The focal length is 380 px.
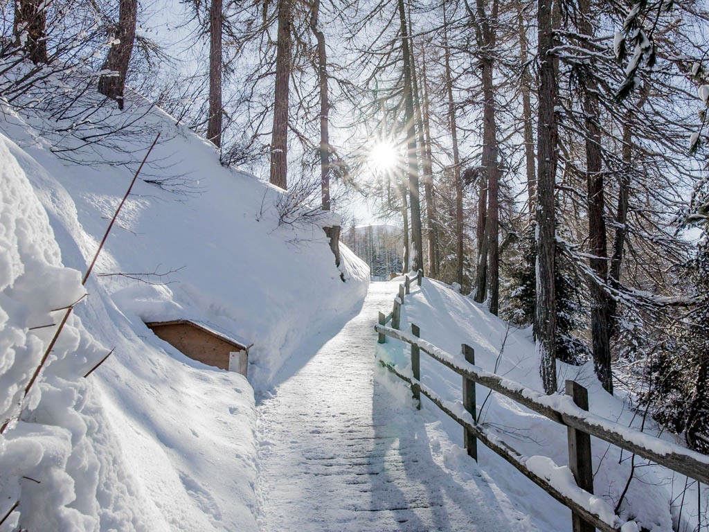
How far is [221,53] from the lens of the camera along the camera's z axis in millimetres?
12500

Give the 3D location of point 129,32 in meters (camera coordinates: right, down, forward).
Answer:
(-5.08, -5.28, 8.67)

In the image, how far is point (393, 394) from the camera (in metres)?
5.67

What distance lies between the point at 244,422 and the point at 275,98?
1339 cm

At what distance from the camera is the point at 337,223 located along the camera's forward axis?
13078 mm

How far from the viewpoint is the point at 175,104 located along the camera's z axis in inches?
459

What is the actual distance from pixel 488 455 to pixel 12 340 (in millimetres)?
4208

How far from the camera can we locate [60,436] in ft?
4.36

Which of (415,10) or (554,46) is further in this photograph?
(415,10)

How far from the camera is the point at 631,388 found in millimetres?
9320

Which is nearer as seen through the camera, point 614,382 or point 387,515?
point 387,515

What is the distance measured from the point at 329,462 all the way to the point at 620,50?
16.5ft

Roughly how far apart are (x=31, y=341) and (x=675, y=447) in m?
2.96

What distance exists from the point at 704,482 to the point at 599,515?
70 cm

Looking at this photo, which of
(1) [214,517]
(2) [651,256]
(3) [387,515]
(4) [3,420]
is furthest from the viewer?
(2) [651,256]

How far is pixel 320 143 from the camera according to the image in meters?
16.5

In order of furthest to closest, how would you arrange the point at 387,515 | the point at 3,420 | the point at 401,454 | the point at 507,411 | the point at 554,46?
the point at 554,46 > the point at 507,411 > the point at 401,454 > the point at 387,515 > the point at 3,420

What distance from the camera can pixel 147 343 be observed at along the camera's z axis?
4.22m

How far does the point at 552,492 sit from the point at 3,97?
7454 millimetres

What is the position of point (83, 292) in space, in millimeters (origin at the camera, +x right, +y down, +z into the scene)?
(-1066, 105, 1509)

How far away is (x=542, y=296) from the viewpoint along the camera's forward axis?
24.2 feet

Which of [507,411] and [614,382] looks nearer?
[507,411]

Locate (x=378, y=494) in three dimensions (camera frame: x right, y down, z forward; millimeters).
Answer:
(214, 2048, 3436)
